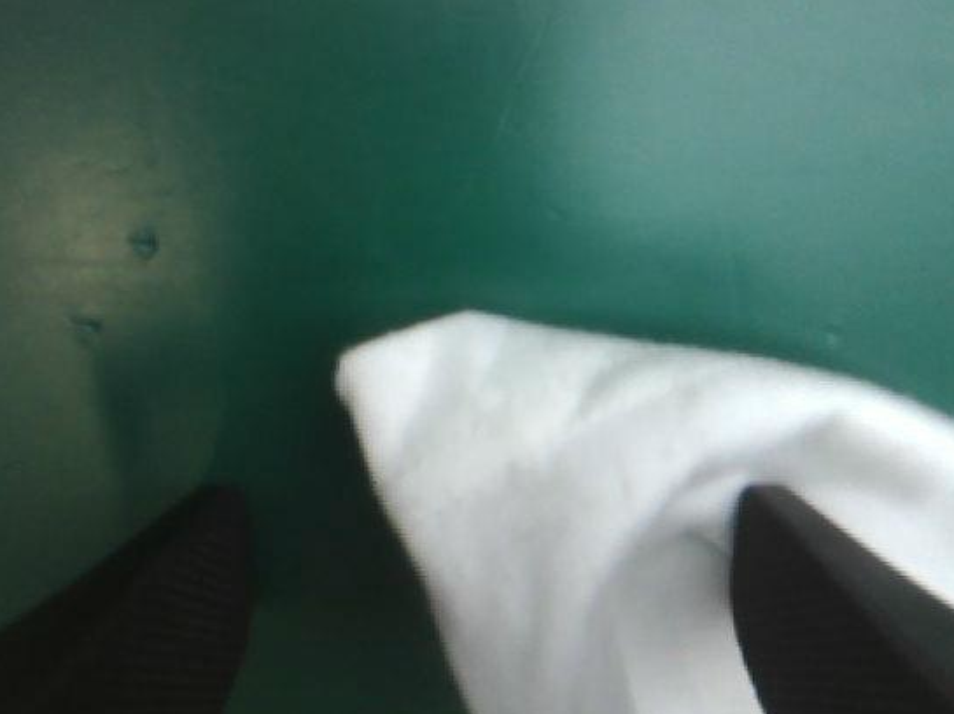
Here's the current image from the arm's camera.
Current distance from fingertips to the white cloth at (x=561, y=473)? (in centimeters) Close to 1.5 centimeters.
